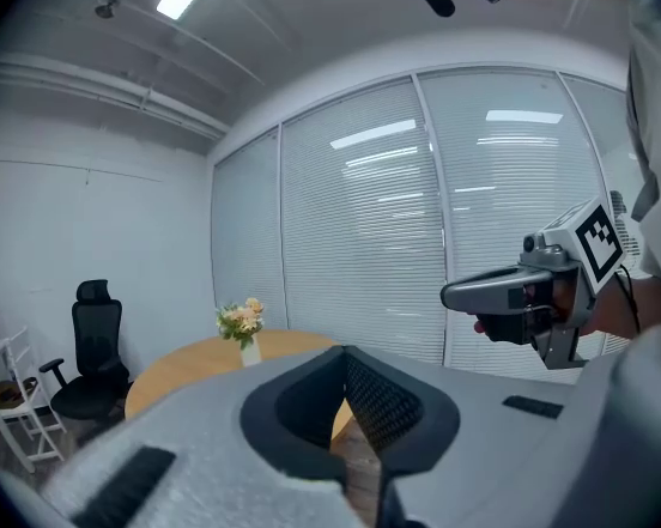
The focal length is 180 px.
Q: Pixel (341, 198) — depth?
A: 43.7 inches.
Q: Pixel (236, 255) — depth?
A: 64.6 inches.
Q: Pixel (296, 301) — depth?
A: 52.0 inches.
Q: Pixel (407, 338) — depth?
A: 38.0 inches.
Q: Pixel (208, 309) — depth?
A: 73.8 inches.
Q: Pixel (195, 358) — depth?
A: 30.0 inches.
